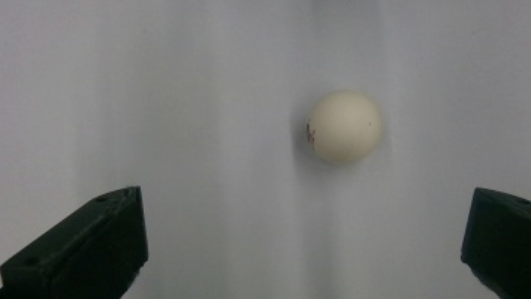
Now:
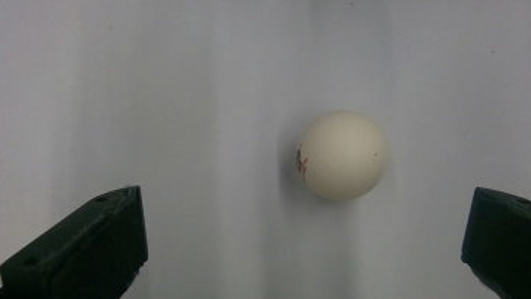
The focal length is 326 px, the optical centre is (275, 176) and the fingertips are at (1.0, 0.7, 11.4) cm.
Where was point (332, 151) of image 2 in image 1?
[334, 124]
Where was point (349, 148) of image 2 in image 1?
[348, 120]
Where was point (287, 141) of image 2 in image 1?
[297, 119]
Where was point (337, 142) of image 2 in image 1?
[338, 116]
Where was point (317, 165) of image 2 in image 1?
[323, 135]
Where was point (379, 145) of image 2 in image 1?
[374, 117]
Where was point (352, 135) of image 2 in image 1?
[351, 109]
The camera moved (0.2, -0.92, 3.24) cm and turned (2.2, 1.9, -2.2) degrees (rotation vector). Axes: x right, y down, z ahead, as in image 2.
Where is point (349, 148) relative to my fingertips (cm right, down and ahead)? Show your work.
Match in image 1: (348, 120)
Lens distortion: small
With the camera's turn undone = (348, 120) rotated by (-2.2, -1.9, 2.2) degrees = (338, 136)
Disparity in y = 136 - 148 = -12 px
Pixels from centre = 136 - 176 = -40 px
Depth = (focal length × move down - pixels from centre × move ahead) / disparity = (326 × (-0.92) - (-40) × 3.24) / (-12) = (-299.92 - (-129.6)) / (-12) = -170.32 / (-12) = 14.2 cm
Right of the camera = (x - centre x) × depth / focal length = (349 - 275) × 14.2 / 326 = 3.2 cm
Down from the camera = (y - centre y) × depth / focal length = (148 - 176) × 14.2 / 326 = -1.2 cm
From the fingertips = (right, down, depth) - fingertips = (3.2, -1.2, 14.2) - (1.0, 0.7, 11.4) = (2.2, -1.9, 2.8) cm
Between the fingers? no
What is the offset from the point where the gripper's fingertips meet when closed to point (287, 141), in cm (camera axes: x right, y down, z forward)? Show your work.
Match in image 1: (297, 119)
Lens distortion: small
With the camera's turn undone = (297, 119) rotated by (-2.2, -1.9, 2.2) degrees = (288, 133)
Disparity in y = 133 - 141 = -8 px, too small to triangulate
Depth ≈ 17.3 cm
Right of the camera = (x - centre x) × depth / focal length = (287 - 275) × 17.3 / 326 = 0.6 cm
Down from the camera = (y - centre y) × depth / focal length = (141 - 176) × 17.3 / 326 = -1.9 cm
From the fingertips = (right, down, depth) - fingertips = (0.6, -1.9, 17.3) - (1.0, 0.7, 11.4) = (-0.4, -2.6, 5.9) cm
Between the fingers? no
